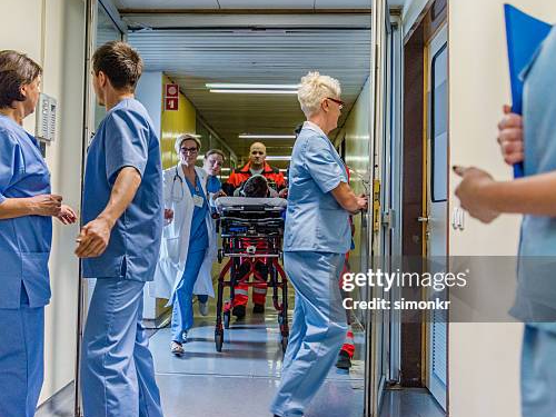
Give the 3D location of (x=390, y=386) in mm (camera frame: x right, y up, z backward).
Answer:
(612, -965, -2956)

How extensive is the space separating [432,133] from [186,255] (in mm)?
1880

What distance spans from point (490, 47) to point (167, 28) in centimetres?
280

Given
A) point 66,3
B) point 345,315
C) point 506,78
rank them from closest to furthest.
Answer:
point 506,78 → point 345,315 → point 66,3

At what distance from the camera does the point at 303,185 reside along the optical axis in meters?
2.19

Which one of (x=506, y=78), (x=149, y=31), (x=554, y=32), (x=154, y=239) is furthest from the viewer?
(x=149, y=31)

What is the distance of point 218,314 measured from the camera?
12.2ft

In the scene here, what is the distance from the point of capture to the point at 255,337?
13.8ft

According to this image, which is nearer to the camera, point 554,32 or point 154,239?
point 554,32

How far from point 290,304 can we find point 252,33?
3.06 meters

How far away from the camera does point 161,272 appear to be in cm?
397

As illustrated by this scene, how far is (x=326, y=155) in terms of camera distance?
2.13m

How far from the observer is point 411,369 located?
2984 millimetres

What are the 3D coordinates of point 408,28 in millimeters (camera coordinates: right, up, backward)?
(703, 969, -2954)

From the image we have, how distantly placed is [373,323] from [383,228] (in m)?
0.40

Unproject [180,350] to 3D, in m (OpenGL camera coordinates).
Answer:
(-0.64, -0.93, -3.55)

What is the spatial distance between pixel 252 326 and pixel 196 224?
1229mm

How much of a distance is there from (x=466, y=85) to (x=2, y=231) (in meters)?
1.44

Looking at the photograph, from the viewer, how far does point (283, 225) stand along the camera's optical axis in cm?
388

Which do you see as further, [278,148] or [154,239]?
[278,148]

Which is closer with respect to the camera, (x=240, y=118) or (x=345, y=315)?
(x=345, y=315)

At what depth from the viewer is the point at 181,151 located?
12.8ft

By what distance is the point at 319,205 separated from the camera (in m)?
2.15
